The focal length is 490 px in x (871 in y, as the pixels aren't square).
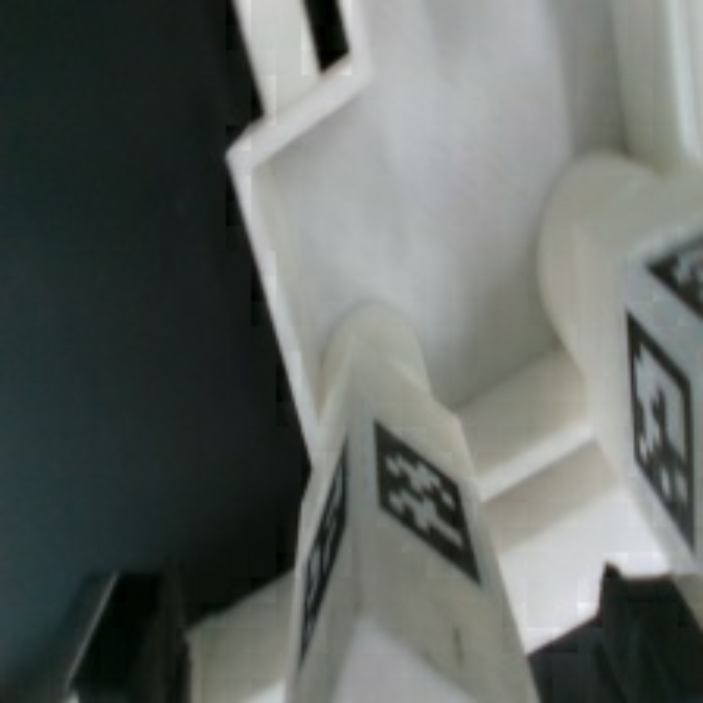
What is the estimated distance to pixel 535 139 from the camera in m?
0.140

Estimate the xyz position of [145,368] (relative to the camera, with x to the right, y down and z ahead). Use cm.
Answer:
(-6.4, 0.4, 15.1)

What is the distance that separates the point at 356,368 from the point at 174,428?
2.78 inches

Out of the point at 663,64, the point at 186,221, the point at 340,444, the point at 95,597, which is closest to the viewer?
the point at 95,597

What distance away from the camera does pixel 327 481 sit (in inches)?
4.05

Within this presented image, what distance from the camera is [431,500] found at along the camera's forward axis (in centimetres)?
9.4

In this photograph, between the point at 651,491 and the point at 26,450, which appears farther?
the point at 26,450

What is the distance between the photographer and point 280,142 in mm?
116

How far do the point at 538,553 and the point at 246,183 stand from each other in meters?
0.093

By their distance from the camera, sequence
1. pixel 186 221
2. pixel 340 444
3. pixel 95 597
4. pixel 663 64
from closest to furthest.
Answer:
pixel 95 597
pixel 340 444
pixel 663 64
pixel 186 221

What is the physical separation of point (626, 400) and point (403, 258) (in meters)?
0.062

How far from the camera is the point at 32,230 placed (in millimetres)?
141

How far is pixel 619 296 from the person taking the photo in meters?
0.103

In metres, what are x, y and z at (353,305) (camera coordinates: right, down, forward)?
(-0.001, -0.007, 0.147)

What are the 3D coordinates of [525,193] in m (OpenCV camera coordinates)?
(0.049, -0.025, 0.143)

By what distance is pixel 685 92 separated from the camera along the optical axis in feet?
0.386

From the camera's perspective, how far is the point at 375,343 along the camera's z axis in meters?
0.133

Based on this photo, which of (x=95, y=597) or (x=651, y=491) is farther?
(x=651, y=491)

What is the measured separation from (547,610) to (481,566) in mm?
59

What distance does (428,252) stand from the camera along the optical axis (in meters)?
0.145

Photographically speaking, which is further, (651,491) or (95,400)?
(95,400)

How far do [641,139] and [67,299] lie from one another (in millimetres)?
164

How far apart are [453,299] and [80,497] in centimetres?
12.2
